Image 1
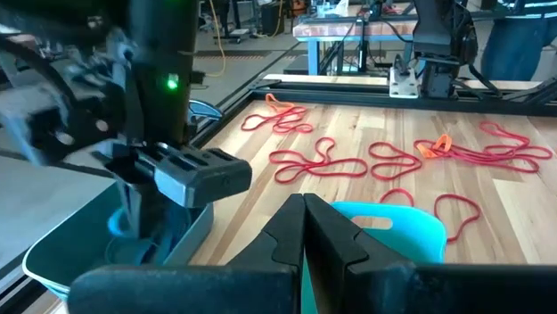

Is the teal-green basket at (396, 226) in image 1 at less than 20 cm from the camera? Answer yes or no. no
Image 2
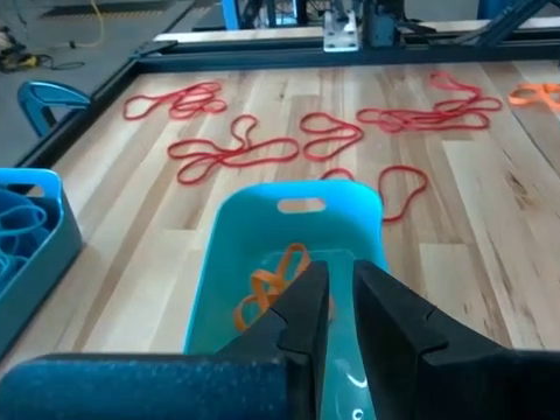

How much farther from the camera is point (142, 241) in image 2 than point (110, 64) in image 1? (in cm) 13.5
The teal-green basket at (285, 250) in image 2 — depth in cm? 27.3
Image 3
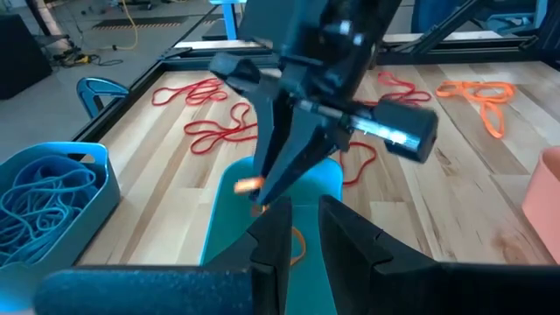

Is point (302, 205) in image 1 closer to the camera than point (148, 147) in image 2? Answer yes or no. yes
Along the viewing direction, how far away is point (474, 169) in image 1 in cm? 36.6
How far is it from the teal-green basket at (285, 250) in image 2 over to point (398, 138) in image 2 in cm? 19.6
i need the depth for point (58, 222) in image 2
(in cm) 30.6
